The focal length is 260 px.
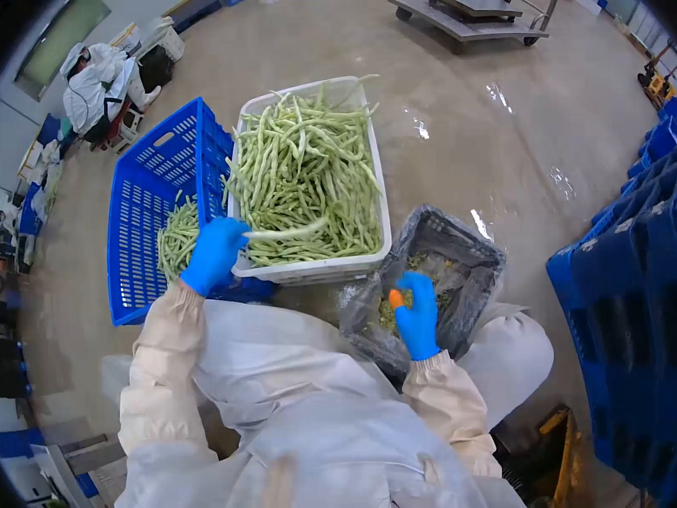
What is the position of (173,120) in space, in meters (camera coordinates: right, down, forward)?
(-0.550, -0.453, 0.653)

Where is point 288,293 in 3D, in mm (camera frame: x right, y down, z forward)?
(-159, 126, 816)

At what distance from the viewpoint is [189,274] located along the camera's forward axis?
0.328 m

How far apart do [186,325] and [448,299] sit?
27.41 inches

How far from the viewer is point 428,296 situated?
0.398 meters

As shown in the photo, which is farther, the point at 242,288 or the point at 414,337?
the point at 242,288

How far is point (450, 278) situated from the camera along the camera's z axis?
74.3cm

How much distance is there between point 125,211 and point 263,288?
0.605 metres

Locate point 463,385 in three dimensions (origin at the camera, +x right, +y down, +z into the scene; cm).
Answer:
(18.5, 19.2, 31.7)

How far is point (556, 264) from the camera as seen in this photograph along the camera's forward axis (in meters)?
0.593

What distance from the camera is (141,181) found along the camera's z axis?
769 mm

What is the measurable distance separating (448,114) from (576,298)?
809 millimetres

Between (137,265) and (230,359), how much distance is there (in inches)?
22.95

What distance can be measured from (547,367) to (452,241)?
43.3 cm

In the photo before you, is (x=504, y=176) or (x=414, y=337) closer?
(x=414, y=337)

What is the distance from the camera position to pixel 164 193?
36.06 inches

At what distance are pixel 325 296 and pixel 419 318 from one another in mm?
460

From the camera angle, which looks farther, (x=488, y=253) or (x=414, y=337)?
(x=488, y=253)

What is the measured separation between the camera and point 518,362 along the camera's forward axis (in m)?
0.310

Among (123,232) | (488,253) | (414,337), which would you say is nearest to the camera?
(414,337)

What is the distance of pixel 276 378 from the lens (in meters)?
0.431

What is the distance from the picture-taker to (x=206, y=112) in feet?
2.136

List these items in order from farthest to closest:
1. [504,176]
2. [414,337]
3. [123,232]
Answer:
[504,176]
[123,232]
[414,337]
